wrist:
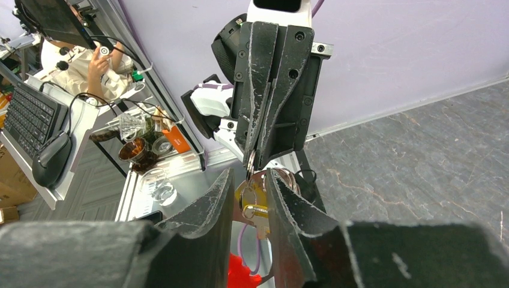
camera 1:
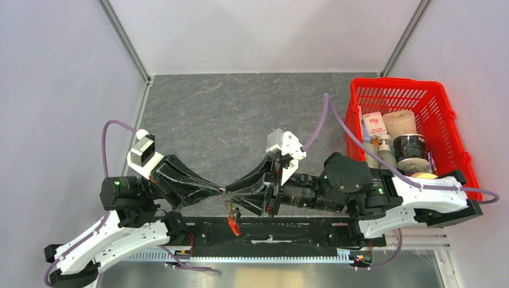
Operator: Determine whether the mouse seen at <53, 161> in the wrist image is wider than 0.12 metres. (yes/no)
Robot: No
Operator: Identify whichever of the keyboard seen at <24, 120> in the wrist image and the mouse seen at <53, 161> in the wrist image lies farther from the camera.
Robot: The keyboard
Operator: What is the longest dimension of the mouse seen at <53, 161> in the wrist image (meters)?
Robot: 0.101 metres
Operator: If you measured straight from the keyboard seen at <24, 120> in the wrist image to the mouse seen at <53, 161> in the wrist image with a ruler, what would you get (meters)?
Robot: 0.221 metres
